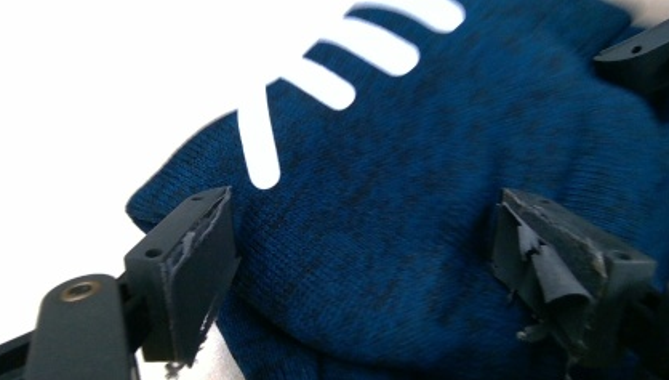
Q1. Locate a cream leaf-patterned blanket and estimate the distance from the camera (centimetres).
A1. The camera can't see the cream leaf-patterned blanket from here.

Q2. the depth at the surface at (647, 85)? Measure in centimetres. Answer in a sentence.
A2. The surface at (647, 85) has a depth from the camera of 13.1 cm.

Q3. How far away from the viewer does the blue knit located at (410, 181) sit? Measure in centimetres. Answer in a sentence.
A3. From where the picture was taken, the blue knit located at (410, 181) is about 12.7 cm away.

